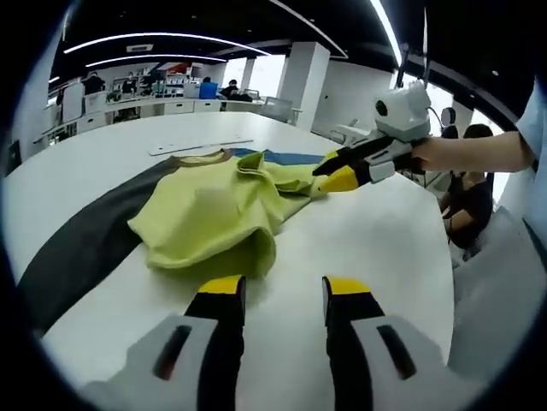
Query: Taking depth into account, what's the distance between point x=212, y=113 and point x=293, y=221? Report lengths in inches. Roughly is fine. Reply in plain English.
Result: It's about 35in.
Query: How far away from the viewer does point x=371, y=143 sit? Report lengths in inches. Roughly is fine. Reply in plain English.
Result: Roughly 9in from the viewpoint.
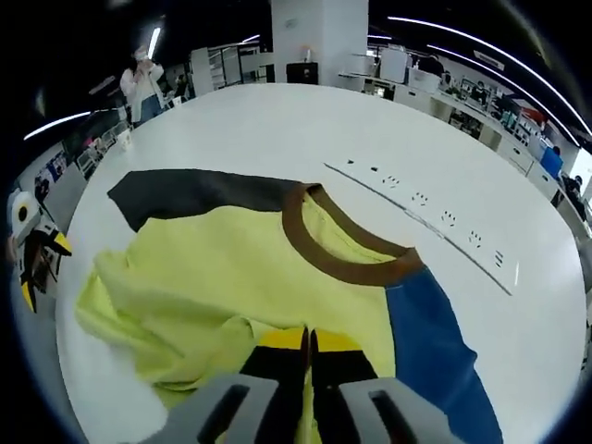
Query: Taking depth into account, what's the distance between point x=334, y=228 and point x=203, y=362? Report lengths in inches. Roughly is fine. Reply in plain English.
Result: It's about 6in.
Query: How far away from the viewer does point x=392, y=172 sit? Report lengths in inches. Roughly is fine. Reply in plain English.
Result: Roughly 10in from the viewpoint.
